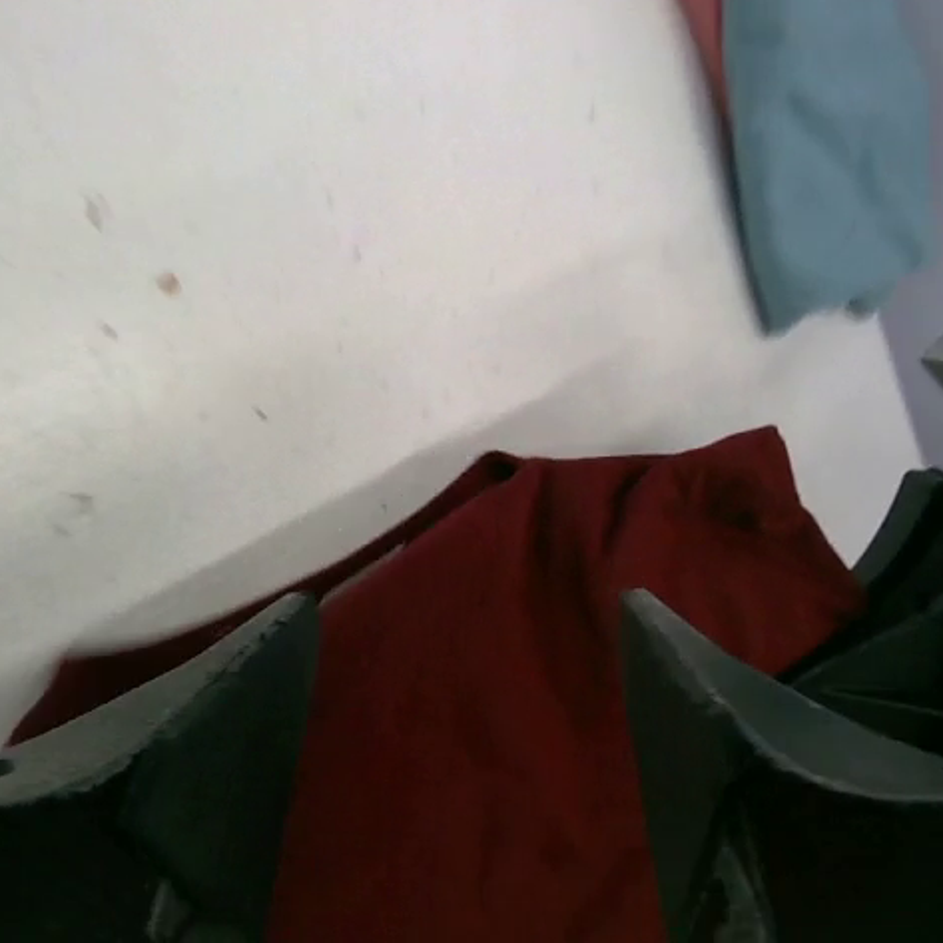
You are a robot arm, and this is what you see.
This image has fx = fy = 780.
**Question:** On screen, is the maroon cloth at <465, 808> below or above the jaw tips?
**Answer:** In the image, the maroon cloth at <465, 808> is below the jaw tips.

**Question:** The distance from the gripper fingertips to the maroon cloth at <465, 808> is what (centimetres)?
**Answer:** My estimate: 12.8 cm.

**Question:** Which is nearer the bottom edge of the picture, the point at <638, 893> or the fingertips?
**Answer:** The point at <638, 893> is closer to the bottom edge than the fingertips.

